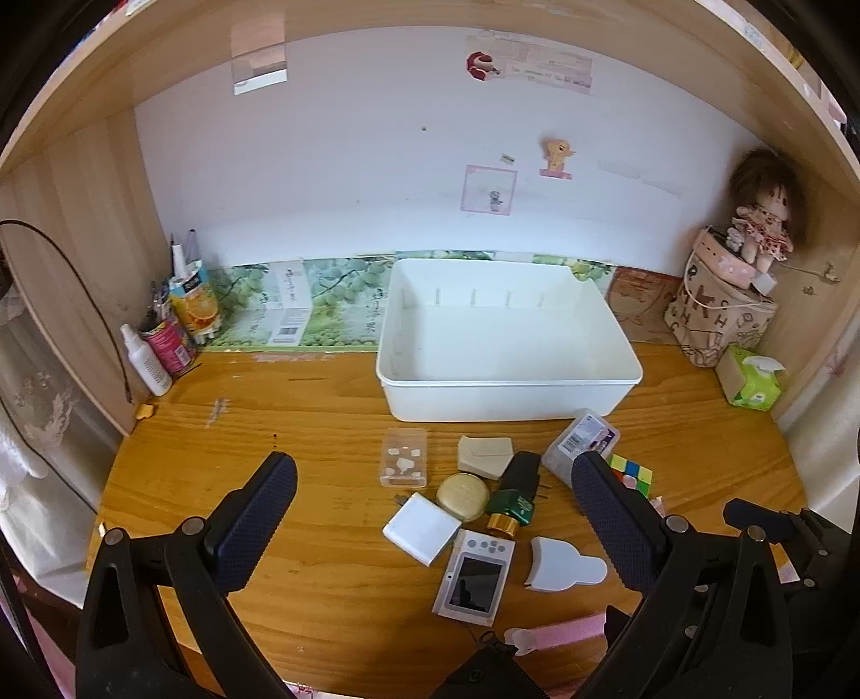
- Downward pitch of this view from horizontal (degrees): 45
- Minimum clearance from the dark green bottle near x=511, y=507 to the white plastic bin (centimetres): 4.5
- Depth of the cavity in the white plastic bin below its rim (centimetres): 8.1
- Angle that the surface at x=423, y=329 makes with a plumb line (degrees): 89
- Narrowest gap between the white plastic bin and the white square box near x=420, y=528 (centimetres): 9.3
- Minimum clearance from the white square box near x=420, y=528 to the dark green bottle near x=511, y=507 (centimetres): 2.5
